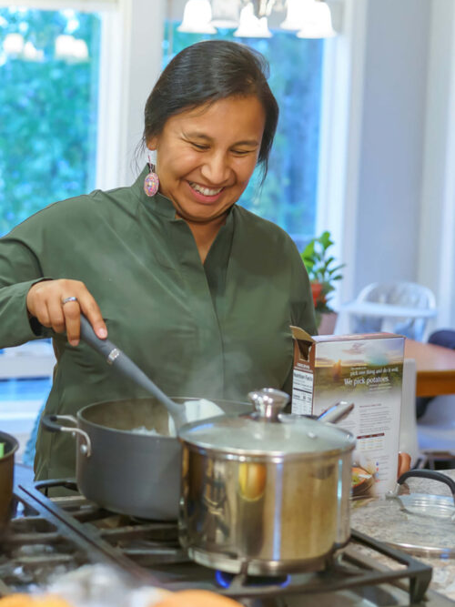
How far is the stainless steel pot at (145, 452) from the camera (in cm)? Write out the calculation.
Edges: (41, 428), (249, 406)
True size ≈ 21.2 cm
Apparent size = sqrt((249 - 41)^2 + (428 - 406)^2) = 209 px
Focal length ≈ 1030 px
Depth = focal length * true size / apparent size = 1030 * 21.2 / 209 = 104.5 cm
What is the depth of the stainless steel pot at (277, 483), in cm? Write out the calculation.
Edges: (267, 389), (267, 577)
True size ≈ 16.7 cm
Apparent size = 577 - 389 = 188 px
Depth = focal length * true size / apparent size = 1030 * 16.7 / 188 = 91.5 cm
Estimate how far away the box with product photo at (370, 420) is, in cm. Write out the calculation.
Edges: (372, 334), (373, 496)
True size ≈ 21.1 cm
Apparent size = sqrt((373 - 372)^2 + (496 - 334)^2) = 162 px
Depth = focal length * true size / apparent size = 1030 * 21.1 / 162 = 134.2 cm
